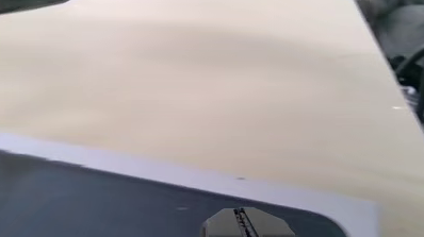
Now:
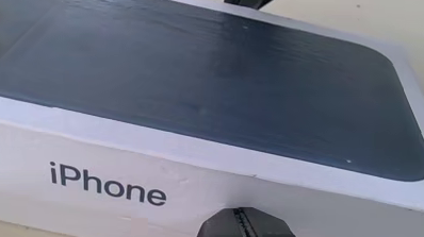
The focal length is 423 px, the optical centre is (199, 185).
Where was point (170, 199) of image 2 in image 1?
out of view
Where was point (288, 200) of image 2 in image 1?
out of view
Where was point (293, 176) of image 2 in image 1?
out of view
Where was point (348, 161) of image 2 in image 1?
out of view
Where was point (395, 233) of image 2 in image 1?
out of view
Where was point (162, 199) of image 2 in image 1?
out of view
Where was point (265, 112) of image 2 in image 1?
out of view
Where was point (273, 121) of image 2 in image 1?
out of view
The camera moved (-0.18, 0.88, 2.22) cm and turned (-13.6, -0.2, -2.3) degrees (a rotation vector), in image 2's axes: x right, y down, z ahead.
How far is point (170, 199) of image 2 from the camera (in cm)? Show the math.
Same point in image 1: out of view, so can't triangulate
Depth by eye ≈ 9.9 cm
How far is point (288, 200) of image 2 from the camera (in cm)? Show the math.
Same point in image 1: out of view, so can't triangulate
Depth by eye ≈ 9.5 cm
